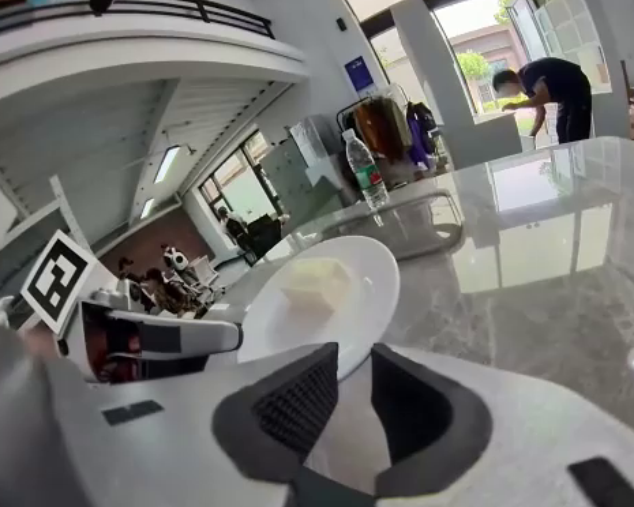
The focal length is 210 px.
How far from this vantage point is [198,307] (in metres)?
2.696

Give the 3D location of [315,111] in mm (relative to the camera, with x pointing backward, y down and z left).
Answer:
(-2903, -2287, 92)

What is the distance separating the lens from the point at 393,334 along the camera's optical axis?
194 mm

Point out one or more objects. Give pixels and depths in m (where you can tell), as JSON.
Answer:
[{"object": "plate", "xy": [359, 275]}, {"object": "bottle", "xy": [361, 171], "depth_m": 0.507}]

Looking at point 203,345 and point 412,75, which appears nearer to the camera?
point 203,345

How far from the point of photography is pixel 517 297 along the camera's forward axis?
136mm

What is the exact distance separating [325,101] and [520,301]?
3560mm

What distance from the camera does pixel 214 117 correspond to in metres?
3.094

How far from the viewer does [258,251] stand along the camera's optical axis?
260.9 cm

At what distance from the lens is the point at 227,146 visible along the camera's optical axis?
420.7 cm

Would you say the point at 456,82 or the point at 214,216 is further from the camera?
the point at 214,216

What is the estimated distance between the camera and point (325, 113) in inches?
112.55

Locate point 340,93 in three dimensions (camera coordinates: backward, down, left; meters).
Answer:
(-2.577, -2.410, -0.267)

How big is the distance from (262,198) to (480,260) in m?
4.905

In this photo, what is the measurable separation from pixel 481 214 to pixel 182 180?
644.4 centimetres

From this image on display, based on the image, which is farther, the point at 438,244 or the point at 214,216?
the point at 214,216

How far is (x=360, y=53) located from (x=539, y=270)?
3.499 m

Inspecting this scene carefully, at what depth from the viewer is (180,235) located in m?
5.037
